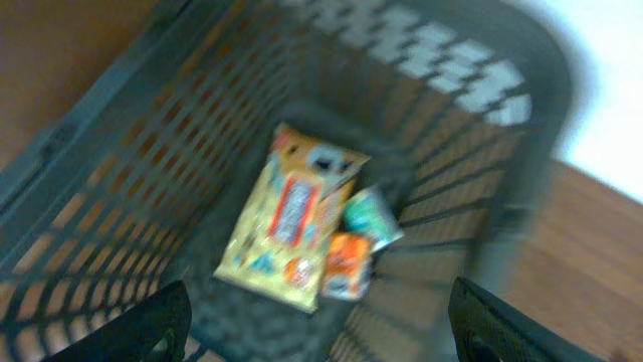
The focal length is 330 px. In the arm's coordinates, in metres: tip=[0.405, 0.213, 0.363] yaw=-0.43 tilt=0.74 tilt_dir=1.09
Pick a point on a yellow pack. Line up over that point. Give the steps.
Yellow pack: at (273, 260)
Going straight down, the gripper lands at: (309, 281)
Gap right in the picture ≈ -0.046 m
Gap up in the picture ≈ 0.025 m
Picture right, in the arm's axes = (cos(yaw), sin(yaw)) = (cos(-0.43), sin(-0.43)) = (0.909, -0.417)
Picture up, in the arm's axes = (-sin(yaw), cos(yaw)) = (0.417, 0.909)
Move = gap right × picture right + gap up × picture up = -0.046 × (0.909, -0.417) + 0.025 × (0.417, 0.909) = (-0.031, 0.042) m
Target = tip + move = (0.405, 0.213) + (-0.031, 0.042) = (0.374, 0.255) m
Distance to move = √((-0.031)² + 0.042²) = 0.052 m
Already lined up (within 0.02 m)? 0.052 ≥ 0.02, so no
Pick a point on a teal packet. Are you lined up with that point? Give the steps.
Teal packet: at (369, 219)
Going straight down, the gripper lands at: (309, 281)
Gap right in the picture ≈ 0.073 m
Gap up in the picture ≈ 0.075 m
Picture right, in the arm's axes = (cos(yaw), sin(yaw)) = (cos(-0.43), sin(-0.43)) = (0.909, -0.417)
Picture up, in the arm's axes = (-sin(yaw), cos(yaw)) = (0.417, 0.909)
Move = gap right × picture right + gap up × picture up = 0.073 × (0.909, -0.417) + 0.075 × (0.417, 0.909) = (0.098, 0.038) m
Target = tip + move = (0.405, 0.213) + (0.098, 0.038) = (0.503, 0.251) m
Distance to move = √(0.098² + 0.038²) = 0.105 m
Lined up (within 0.02 m)? 0.105 ≥ 0.02, so no
